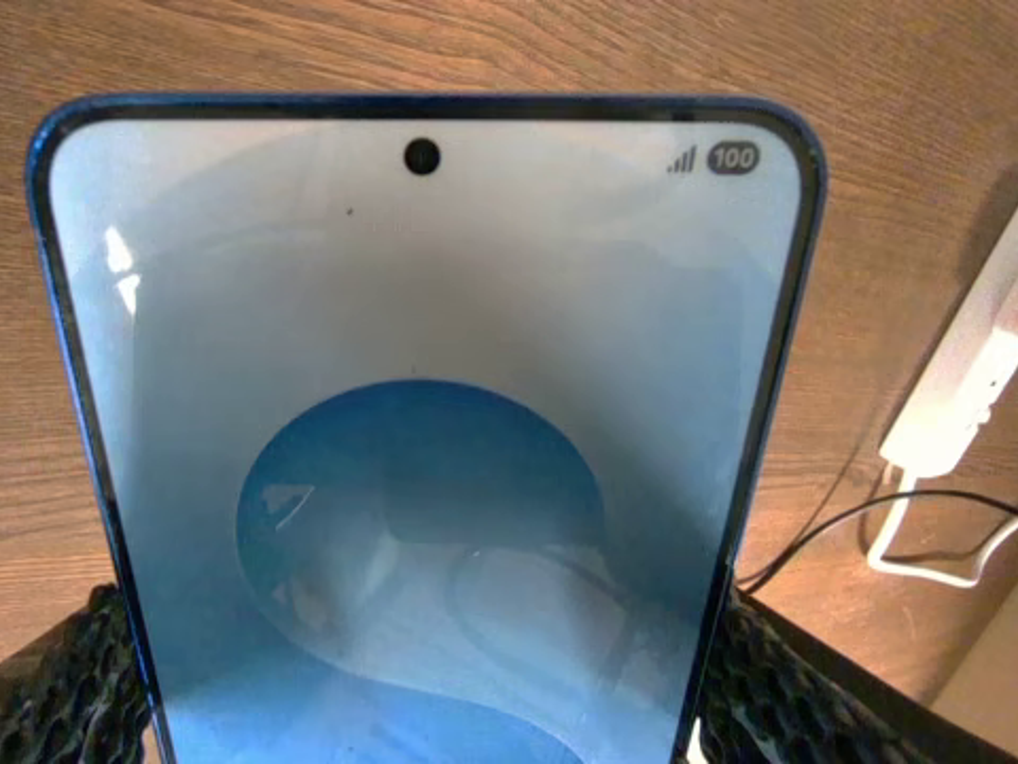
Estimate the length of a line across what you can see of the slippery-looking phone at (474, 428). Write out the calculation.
Physical size: about 7.1 cm
Edge pixels: (85, 428), (764, 428)
Apparent size = 764 - 85 = 679 px
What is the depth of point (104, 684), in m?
0.081
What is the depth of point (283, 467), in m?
0.075
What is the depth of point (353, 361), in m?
0.069
